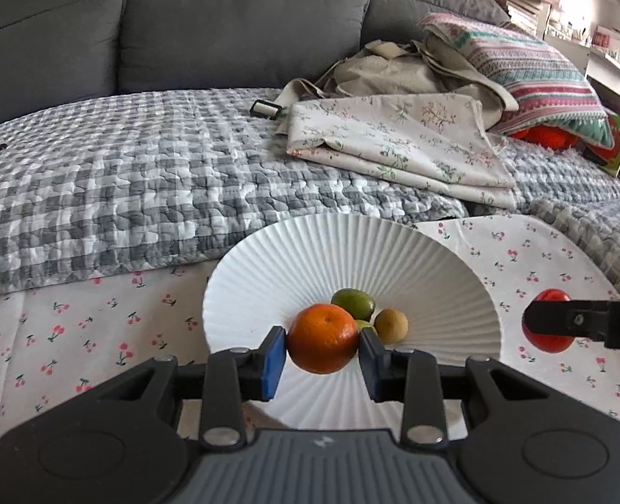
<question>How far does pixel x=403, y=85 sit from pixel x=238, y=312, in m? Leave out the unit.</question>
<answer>0.505</answer>
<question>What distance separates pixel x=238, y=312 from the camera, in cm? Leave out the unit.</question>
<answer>23.7</answer>
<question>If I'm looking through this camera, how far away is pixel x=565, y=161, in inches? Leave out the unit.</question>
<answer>21.0</answer>
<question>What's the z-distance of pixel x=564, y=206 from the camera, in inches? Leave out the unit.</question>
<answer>14.8</answer>
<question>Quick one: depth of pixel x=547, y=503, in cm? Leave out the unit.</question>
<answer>3.3</answer>
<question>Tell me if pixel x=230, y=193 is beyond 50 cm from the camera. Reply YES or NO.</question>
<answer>NO</answer>
